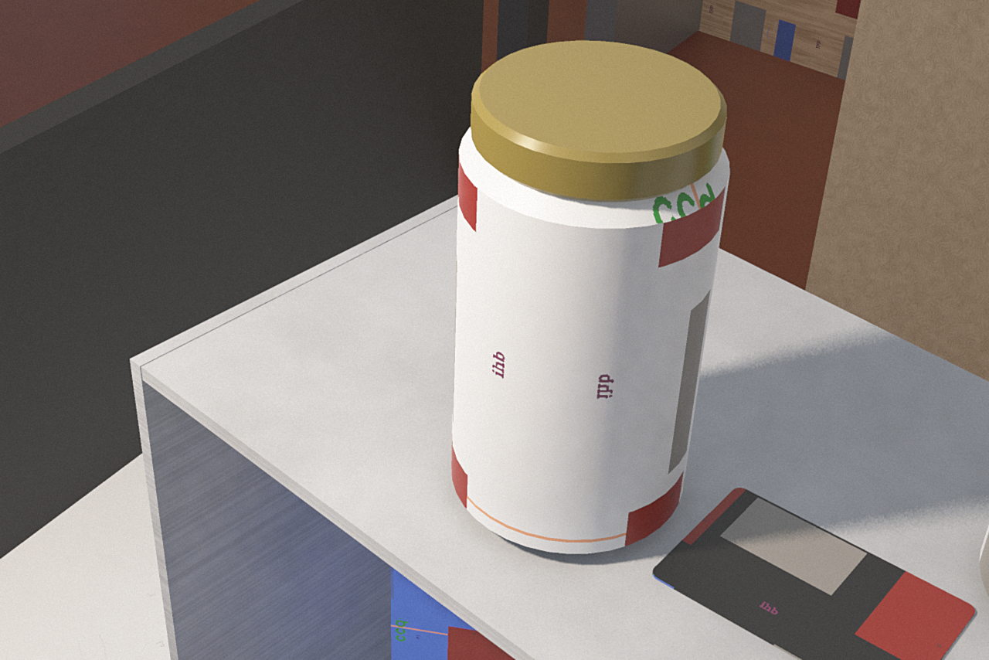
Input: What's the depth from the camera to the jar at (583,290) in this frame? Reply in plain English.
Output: I'd say 40.6cm.
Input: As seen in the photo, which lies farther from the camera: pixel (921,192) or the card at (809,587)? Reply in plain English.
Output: It would be pixel (921,192).
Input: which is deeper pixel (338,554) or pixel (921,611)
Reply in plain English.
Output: Pixel (338,554) is further.
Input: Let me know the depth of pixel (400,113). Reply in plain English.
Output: Roughly 101.2cm.
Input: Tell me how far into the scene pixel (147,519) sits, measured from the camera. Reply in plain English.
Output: The depth is 85.7cm.
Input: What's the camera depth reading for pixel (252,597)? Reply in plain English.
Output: Estimated at 65.4cm.
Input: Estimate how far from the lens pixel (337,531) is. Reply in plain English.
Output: Somewhere near 68.1cm.
